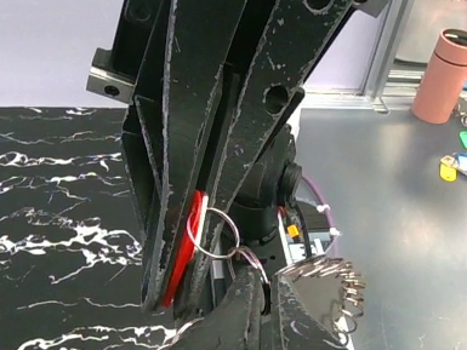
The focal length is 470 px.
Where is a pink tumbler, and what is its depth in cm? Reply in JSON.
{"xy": [457, 50], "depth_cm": 67.9}
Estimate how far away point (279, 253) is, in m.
0.528
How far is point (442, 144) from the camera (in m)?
0.735
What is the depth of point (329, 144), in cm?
69.3
